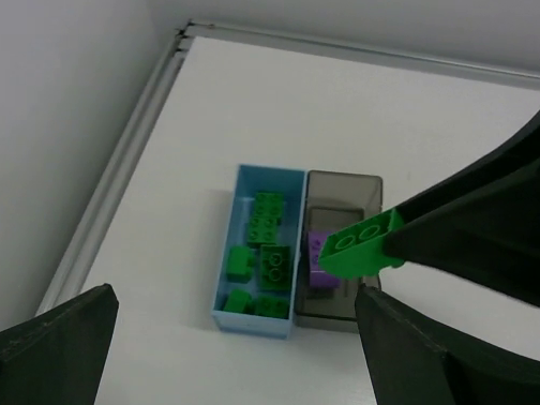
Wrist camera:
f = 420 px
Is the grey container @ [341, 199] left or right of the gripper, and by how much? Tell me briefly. 111 millimeters right.
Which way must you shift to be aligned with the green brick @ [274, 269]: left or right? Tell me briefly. Looks like right.
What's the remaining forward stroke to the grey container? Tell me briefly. 269 millimeters or so.
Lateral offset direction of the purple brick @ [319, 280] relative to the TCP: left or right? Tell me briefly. Right.
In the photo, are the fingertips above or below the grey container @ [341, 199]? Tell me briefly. In the photo, the fingertips are below the grey container @ [341, 199].
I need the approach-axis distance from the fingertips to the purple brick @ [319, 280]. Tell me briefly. Still 165 millimeters.
